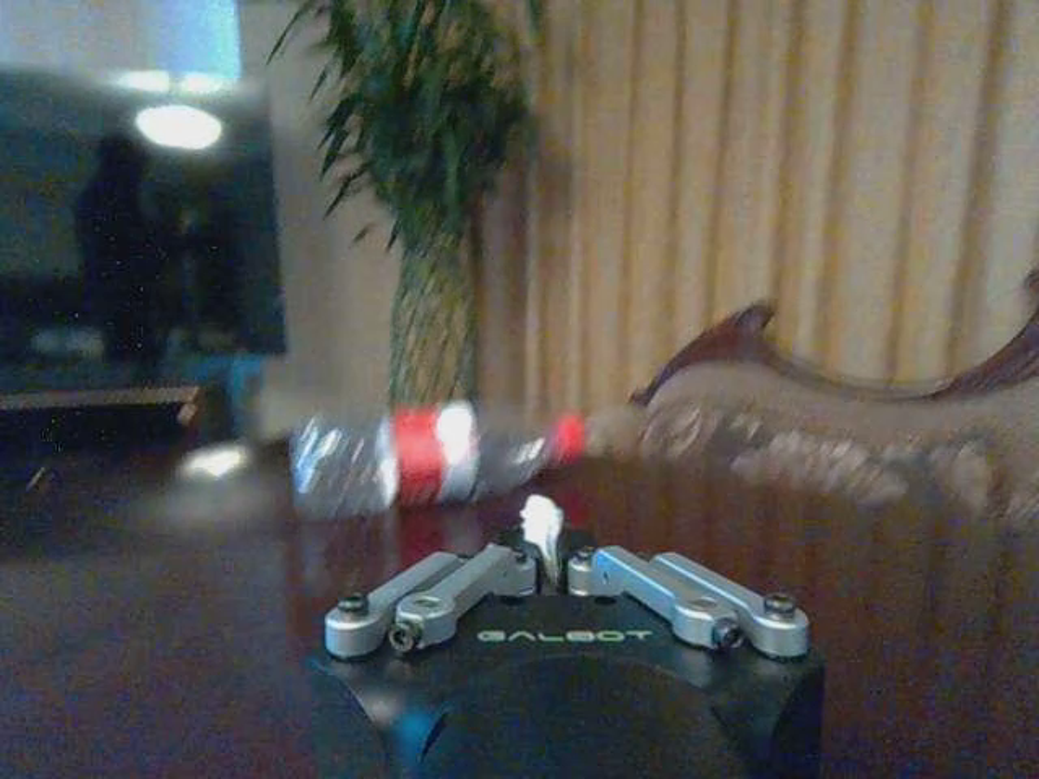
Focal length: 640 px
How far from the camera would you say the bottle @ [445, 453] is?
42.8 cm

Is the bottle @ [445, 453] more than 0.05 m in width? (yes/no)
Yes

